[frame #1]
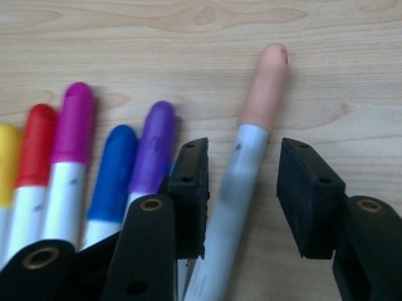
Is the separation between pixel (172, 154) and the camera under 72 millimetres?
Nope.
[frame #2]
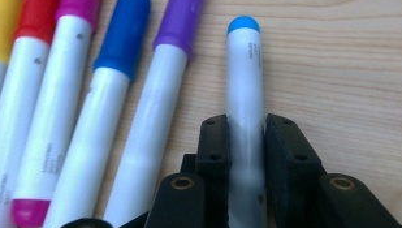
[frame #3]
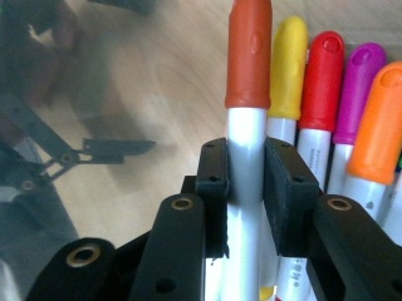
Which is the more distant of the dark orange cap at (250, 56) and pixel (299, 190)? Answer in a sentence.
Of the dark orange cap at (250, 56) and pixel (299, 190), the one with the larger depth is the dark orange cap at (250, 56).
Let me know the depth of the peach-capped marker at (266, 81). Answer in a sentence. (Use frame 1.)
The distance from the camera to the peach-capped marker at (266, 81) comes out to 130 millimetres.
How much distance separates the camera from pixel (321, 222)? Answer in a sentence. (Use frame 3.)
Seen from the camera, pixel (321, 222) lies at a depth of 66 millimetres.
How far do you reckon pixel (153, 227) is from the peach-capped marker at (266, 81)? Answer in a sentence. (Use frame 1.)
The Euclidean distance from pixel (153, 227) to the peach-capped marker at (266, 81) measures 94 millimetres.
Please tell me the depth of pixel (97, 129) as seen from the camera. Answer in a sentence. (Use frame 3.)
The camera is separated from pixel (97, 129) by 209 millimetres.
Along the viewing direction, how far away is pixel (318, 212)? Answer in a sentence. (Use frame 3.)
The image puts pixel (318, 212) at a depth of 69 millimetres.
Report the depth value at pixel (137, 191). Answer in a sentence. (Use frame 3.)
The estimated depth of pixel (137, 191) from the camera is 191 millimetres.
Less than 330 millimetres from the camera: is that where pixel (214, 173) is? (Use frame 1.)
Yep.
